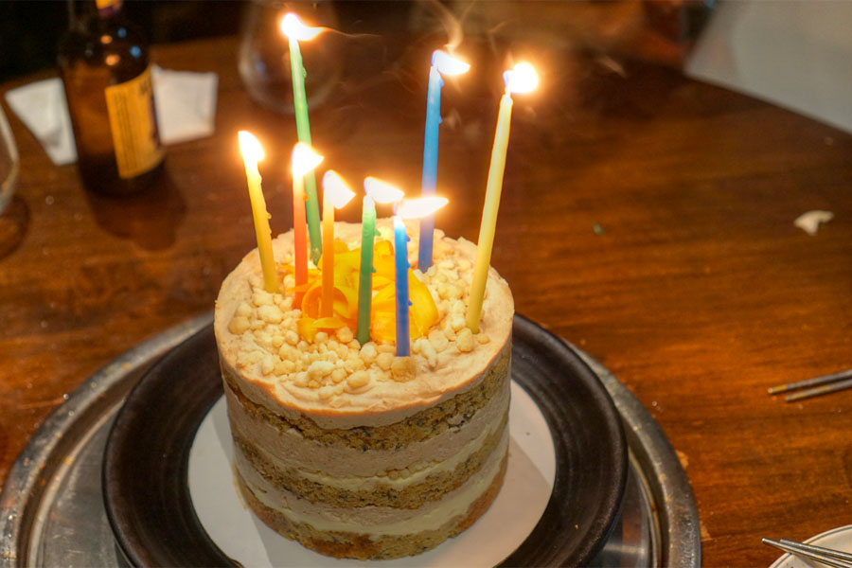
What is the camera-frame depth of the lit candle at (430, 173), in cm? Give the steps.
Edges: (454, 55), (419, 268)
Actual span across the line of sight ≈ 10.7 cm
Apparent span = √((454 − 419)² + (268 − 55)²) = 216 px
Focal length ≈ 1180 px
Depth = focal length × actual span / apparent span = 1180 × 10.7 / 216 = 58.5 cm
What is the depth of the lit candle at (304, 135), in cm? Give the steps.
Edges: (288, 12), (319, 257)
Actual span across the line of sight ≈ 12.4 cm
Apparent span = √((319 − 288)² + (257 − 12)²) = 247 px
Depth = focal length × actual span / apparent span = 1180 × 12.4 / 247 = 59.2 cm
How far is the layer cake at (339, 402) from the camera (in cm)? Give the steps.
Edges: (437, 234), (435, 546)
Actual span across the line of sight ≈ 15.5 cm
Apparent span = √((437 − 435)² + (546 − 234)²) = 312 px
Depth = focal length × actual span / apparent span = 1180 × 15.5 / 312 = 58.6 cm
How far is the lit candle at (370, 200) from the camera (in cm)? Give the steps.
Edges: (381, 181), (368, 341)
Actual span across the line of sight ≈ 7.4 cm
Apparent span = √((381 − 368)² + (341 − 181)²) = 161 px
Depth = focal length × actual span / apparent span = 1180 × 7.4 / 161 = 54.2 cm
